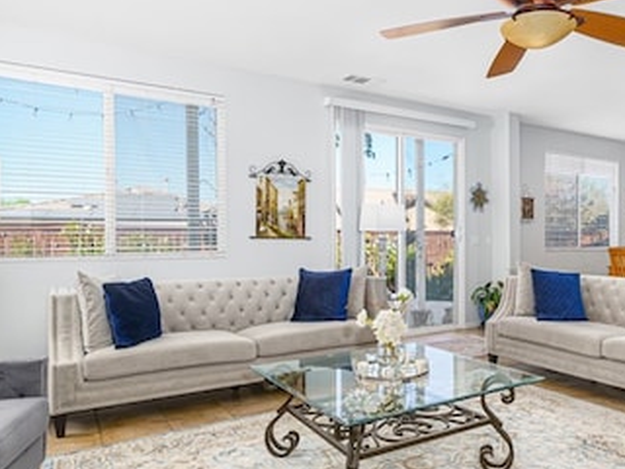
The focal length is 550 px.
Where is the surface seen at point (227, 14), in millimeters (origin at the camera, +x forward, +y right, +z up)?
(4058, -551, 1543)

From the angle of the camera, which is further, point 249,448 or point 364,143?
point 364,143

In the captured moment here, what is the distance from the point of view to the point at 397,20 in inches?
153

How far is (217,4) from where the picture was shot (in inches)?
153

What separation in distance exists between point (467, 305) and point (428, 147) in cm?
201

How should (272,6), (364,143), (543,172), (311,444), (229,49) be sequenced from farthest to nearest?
(543,172), (364,143), (229,49), (272,6), (311,444)

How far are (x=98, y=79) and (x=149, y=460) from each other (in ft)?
10.5

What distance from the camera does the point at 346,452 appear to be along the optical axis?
2.26 metres

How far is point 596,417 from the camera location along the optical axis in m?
3.14

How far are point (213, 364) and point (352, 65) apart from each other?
2.85 m

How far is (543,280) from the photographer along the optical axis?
430cm

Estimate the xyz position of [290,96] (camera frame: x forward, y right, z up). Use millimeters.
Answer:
(5583, -170, 1362)

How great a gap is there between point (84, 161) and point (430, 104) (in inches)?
141

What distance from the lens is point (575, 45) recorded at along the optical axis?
4.13 meters

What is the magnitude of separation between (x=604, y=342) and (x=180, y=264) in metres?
3.59

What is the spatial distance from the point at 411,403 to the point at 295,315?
2.32m

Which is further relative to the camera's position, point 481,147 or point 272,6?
point 481,147

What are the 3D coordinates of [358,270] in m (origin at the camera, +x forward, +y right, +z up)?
(4.84, 0.44, -0.32)

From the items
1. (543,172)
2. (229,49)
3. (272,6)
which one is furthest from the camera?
(543,172)

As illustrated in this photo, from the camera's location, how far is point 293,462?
282cm

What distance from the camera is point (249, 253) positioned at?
17.8ft

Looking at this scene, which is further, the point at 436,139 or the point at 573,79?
the point at 436,139

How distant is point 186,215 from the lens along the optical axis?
521 cm
